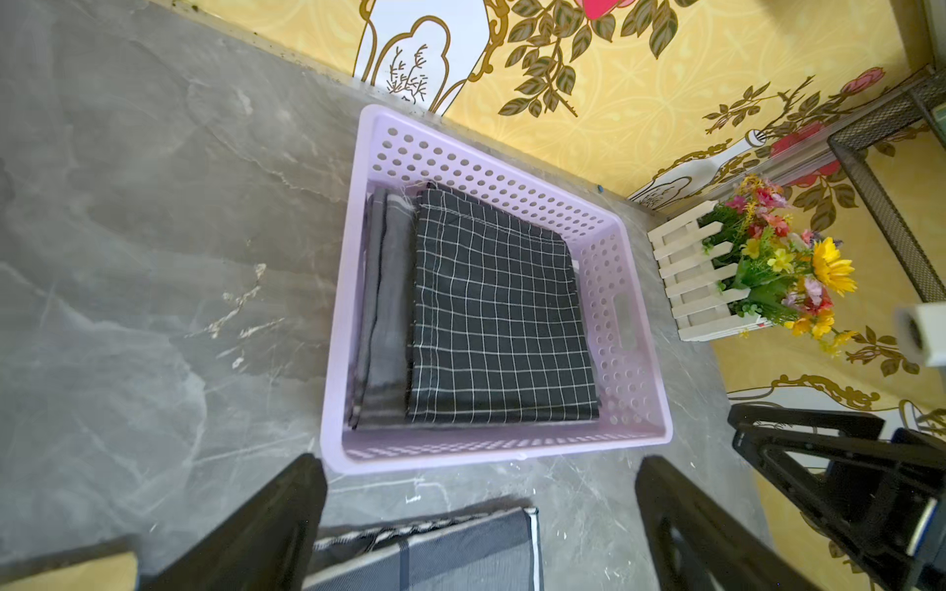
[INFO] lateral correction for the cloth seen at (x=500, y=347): right
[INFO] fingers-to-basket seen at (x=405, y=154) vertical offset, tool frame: up 52 mm
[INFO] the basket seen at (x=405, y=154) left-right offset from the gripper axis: left 65 mm
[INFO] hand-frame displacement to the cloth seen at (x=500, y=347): right 25 mm; down 104 mm; forward 196 mm
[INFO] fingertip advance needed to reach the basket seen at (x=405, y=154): 269 mm
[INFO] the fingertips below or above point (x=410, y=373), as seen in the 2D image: below
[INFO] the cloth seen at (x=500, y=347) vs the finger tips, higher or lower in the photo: higher
